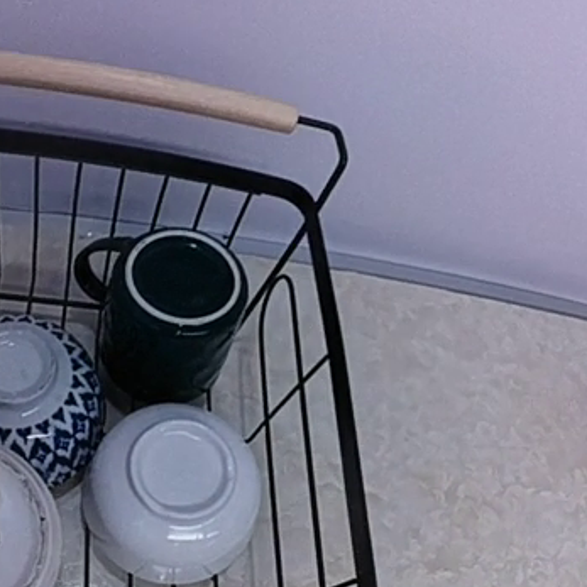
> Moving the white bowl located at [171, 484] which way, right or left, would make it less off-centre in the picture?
right
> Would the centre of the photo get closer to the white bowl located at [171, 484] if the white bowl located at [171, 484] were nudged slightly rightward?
yes
